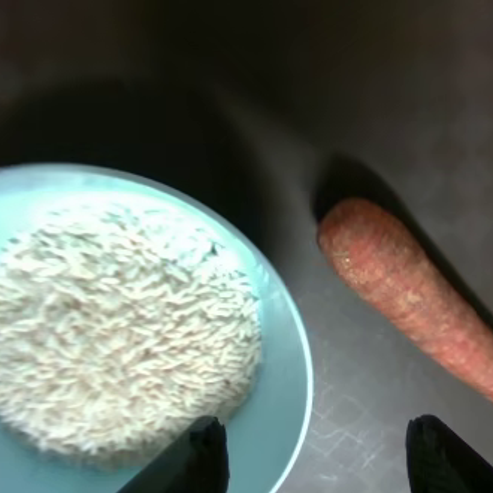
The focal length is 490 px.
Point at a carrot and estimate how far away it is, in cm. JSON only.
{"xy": [374, 253], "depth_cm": 14.8}
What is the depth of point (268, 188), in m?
0.166
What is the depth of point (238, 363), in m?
0.168
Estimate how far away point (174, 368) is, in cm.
16.1
